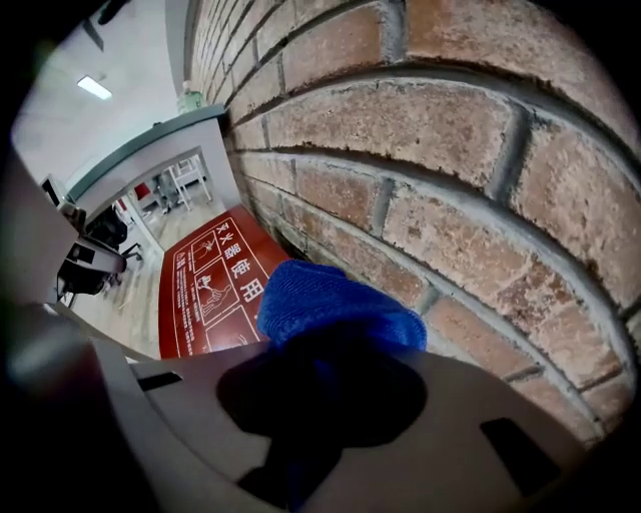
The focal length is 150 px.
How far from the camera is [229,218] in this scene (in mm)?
247

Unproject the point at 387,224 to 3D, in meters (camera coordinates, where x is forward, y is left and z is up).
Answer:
(0.112, -0.049, 0.027)

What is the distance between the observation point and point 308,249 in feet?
0.82

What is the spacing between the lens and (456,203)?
0.07m

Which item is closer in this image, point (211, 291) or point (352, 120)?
point (352, 120)

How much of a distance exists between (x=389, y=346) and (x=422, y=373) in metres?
0.03

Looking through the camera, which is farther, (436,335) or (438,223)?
(436,335)

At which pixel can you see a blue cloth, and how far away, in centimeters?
(330, 307), 6.7 centimeters

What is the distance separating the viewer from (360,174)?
4.16 inches

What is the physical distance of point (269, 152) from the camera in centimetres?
18.6

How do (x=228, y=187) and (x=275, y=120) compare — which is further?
(x=228, y=187)

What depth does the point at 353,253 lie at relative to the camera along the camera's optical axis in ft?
0.54

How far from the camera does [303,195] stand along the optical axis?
7.04 inches

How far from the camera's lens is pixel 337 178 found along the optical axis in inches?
4.91

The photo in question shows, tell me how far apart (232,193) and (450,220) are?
17.07 inches

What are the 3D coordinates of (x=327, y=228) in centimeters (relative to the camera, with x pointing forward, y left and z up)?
(17.8, -0.4, 3.6)

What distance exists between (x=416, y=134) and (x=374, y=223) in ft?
0.23

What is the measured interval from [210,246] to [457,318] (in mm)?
309
